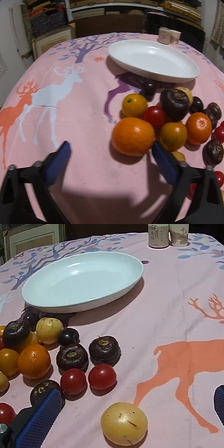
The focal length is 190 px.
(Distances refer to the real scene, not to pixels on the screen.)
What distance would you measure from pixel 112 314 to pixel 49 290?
0.587ft

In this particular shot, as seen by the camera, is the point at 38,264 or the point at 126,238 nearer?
the point at 38,264

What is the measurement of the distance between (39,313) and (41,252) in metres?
0.460

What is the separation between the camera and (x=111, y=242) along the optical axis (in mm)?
623

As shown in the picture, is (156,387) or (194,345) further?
(194,345)

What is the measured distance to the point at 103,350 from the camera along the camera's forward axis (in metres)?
0.231

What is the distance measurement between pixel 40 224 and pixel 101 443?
1656 mm

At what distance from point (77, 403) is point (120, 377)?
0.060 meters

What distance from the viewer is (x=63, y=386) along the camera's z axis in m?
0.203

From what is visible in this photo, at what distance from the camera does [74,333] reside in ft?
0.863

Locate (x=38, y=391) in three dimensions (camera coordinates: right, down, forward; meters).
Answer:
(-0.084, 0.062, 0.197)

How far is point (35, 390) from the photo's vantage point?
198mm

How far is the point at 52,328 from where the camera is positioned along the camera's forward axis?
26.5 centimetres

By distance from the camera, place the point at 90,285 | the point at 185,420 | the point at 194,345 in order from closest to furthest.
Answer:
1. the point at 185,420
2. the point at 194,345
3. the point at 90,285

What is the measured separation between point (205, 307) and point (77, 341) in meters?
0.210

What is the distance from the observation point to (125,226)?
1281 millimetres

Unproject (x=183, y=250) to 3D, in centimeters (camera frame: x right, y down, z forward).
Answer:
(20.9, -26.0, 50.6)

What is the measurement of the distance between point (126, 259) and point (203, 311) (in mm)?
230

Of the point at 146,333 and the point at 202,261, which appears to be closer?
the point at 146,333

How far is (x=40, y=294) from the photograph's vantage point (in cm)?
39.1

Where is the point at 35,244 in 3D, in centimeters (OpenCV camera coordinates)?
(-67.8, -76.0, 139.8)

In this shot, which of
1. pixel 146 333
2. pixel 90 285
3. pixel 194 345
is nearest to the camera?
pixel 194 345

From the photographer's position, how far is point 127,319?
0.978 ft
